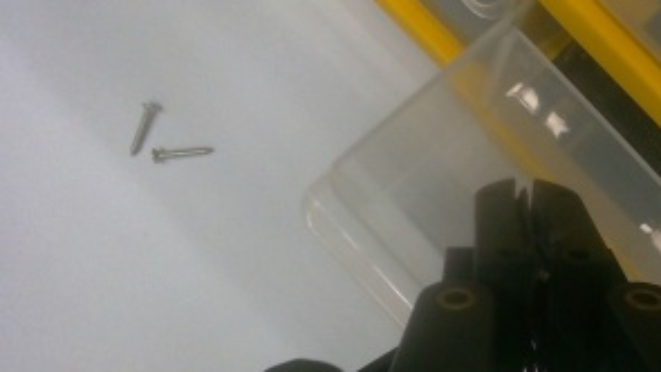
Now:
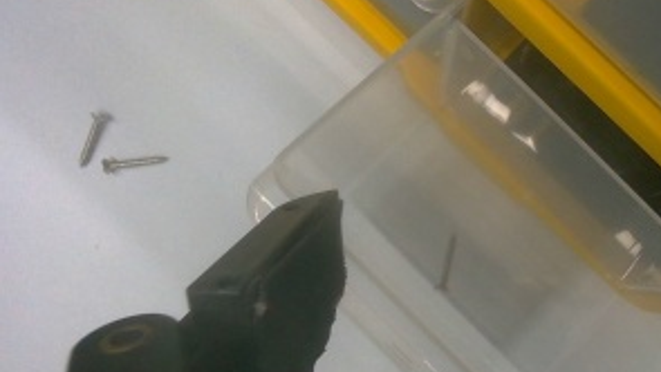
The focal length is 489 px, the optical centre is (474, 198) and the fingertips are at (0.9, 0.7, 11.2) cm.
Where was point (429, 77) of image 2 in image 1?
[478, 82]
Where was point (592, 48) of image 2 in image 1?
[653, 61]
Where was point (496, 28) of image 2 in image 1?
[546, 28]
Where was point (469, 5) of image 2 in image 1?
[527, 13]
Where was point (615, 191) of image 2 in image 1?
[654, 193]
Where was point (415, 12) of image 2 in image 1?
[468, 15]
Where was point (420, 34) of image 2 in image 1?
[477, 43]
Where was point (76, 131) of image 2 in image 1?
[127, 119]
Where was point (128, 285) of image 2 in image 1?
[176, 273]
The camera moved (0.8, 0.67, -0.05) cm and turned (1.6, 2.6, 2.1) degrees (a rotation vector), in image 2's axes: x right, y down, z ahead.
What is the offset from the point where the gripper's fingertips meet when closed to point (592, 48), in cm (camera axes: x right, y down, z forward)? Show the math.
In image 1: (653, 61)
Lens distortion: small
With the camera's turn undone = (653, 61) rotated by (-1.6, -2.6, -2.1) degrees = (622, 72)
Shift in x = 622 − 592 = 30 px
Pixels from centre = 622 − 474 = 148 px
Depth = (focal length × move right − pixels from centre × move ahead) ÷ shift = (489 × 0.8 − 148 × (-0.05)) ÷ 30 = (391.2 − (-7.4)) ÷ 30 = 398.6 ÷ 30 = 13.3 cm
Right of the camera = (x − centre x) × depth ÷ focal length = (592 − 474) × 13.3 ÷ 489 = 3.2 cm
Down from the camera = (y − centre y) × depth ÷ focal length = (48 − 198) × 13.3 ÷ 489 = -4.1 cm
From the fingertips = (right, down, depth) − fingertips = (3.2, -4.1, 13.3) − (0.9, 0.7, 11.2) = (2.3, -4.8, 2.1) cm
Would closing now pinch that exact spot? no
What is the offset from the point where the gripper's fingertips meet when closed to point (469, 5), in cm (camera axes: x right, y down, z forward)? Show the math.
In image 1: (527, 13)
Lens distortion: small
With the camera's turn undone = (527, 13) rotated by (-1.6, -2.6, -2.1) degrees = (498, 28)
Shift in x = 498 − 469 = 29 px
Pixels from centre = 498 − 474 = 24 px
Depth = (focal length × move right − pixels from centre × move ahead) ÷ shift = (489 × 0.8 − 24 × (-0.05)) ÷ 29 = (391.2 − (-1.2)) ÷ 29 = 392.4 ÷ 29 = 13.5 cm
Right of the camera = (x − centre x) × depth ÷ focal length = (469 − 474) × 13.5 ÷ 489 = -0.1 cm
Down from the camera = (y − centre y) × depth ÷ focal length = (5 − 198) × 13.5 ÷ 489 = -5.3 cm
From the fingertips = (right, down, depth) − fingertips = (-0.1, -5.3, 13.5) − (0.9, 0.7, 11.2) = (-1.0, -6.0, 2.3) cm
Would closing now pinch that exact spot? no
